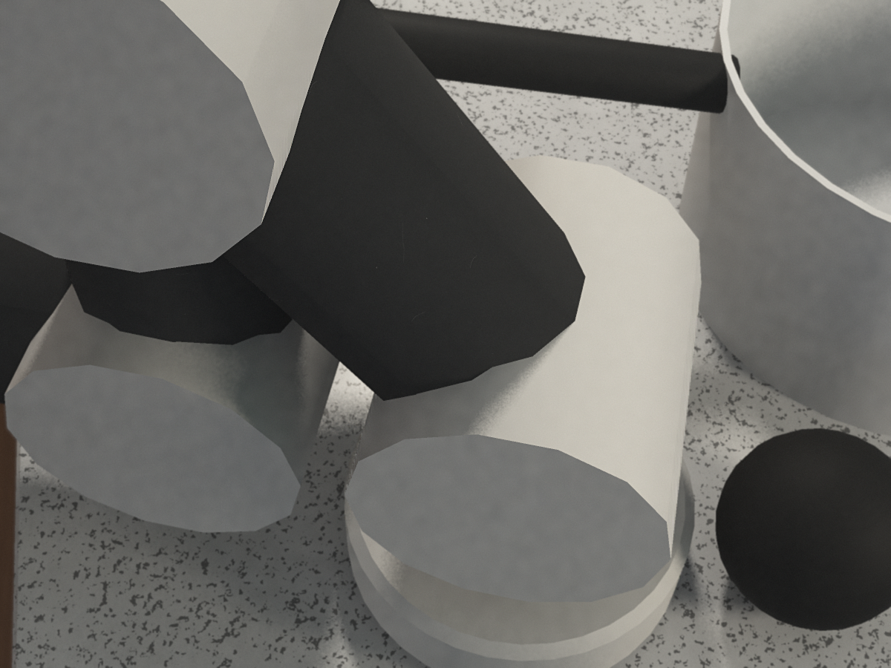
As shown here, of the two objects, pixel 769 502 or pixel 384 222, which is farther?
pixel 769 502

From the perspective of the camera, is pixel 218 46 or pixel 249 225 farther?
pixel 249 225

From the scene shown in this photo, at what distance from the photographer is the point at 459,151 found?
320 millimetres

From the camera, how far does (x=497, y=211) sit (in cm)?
32.8

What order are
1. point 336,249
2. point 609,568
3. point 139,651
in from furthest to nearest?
1. point 139,651
2. point 609,568
3. point 336,249

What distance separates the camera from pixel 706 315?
1.745 feet

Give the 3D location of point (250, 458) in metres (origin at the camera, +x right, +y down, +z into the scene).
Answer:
(-0.059, 0.037, 0.379)

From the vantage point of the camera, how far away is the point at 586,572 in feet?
1.229

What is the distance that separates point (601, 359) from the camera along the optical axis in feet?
1.133

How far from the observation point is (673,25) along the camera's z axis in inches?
25.49

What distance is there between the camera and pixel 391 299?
0.318m

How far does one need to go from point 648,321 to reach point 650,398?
0.079 ft

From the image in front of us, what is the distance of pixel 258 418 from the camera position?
36.7 cm

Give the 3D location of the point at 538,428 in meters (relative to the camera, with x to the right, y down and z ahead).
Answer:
(0.024, 0.025, 0.327)

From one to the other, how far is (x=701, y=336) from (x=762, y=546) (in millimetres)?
134

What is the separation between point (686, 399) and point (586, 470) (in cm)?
6.7

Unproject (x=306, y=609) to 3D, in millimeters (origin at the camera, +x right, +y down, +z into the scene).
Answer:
(-50, 99, 454)

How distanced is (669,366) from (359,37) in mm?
134

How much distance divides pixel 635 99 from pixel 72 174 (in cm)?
24.4

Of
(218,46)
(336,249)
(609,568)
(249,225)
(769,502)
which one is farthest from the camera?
(769,502)

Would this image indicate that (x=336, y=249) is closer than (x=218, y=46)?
No

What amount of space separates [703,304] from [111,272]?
278mm

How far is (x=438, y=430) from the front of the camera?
0.332m
